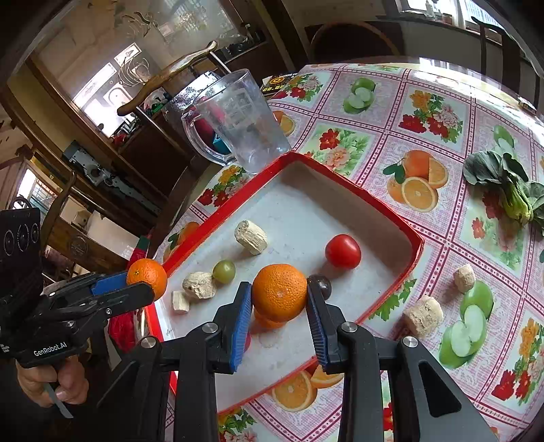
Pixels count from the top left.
[request] Tell me which of the surface at (359, 193) and the surface at (300, 157) sits nearer to the lens.
[reply] surface at (359, 193)
[request] Tell me if the surface at (322, 180) is beyond 500 millimeters from the camera. True or false?
[reply] false
[request] Tell me how far into the scene the surface at (218, 111) sits, measured from the camera. Give it in mm. No need to be exact.
[reply] 200
[request] The surface at (123, 152) is how far from the camera, in mm? No need to be exact.
[reply] 858
[request] Where along the depth axis is the surface at (170, 239), counting from the camera, in mm? No need to be exact.
[reply] 329
[request] distance camera the surface at (435, 161)
Give it in mm. No need to be exact.
[reply] 195
[request] How far is it from the surface at (170, 239) over to the surface at (123, 152), in mm? No need to be exact.
[reply] 964
[request] Give me the direct distance from the surface at (322, 180) to the surface at (218, 111). Give it in mm. No need to be exact.
[reply] 149
